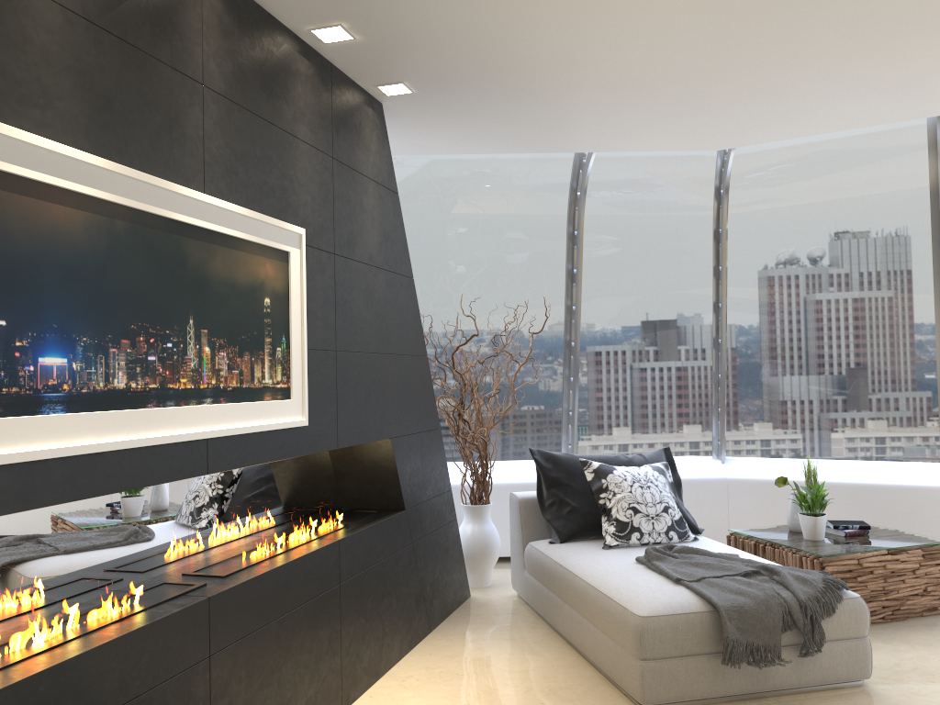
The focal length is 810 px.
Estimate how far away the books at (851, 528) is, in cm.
517.9
